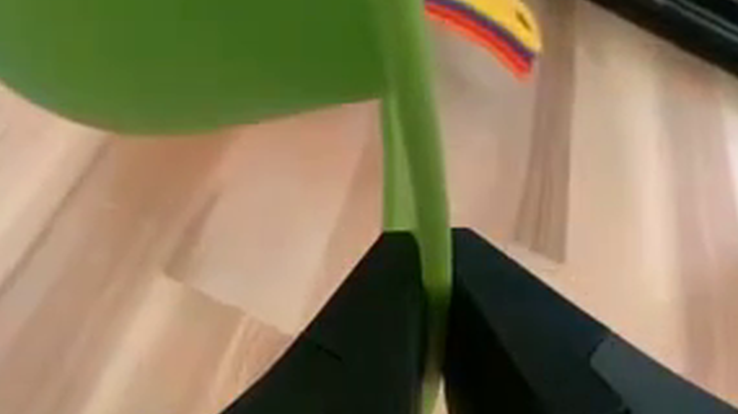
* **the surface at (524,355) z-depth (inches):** 3
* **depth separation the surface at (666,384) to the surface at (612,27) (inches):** 16
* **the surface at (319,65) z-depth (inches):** 4
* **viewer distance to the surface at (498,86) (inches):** 15
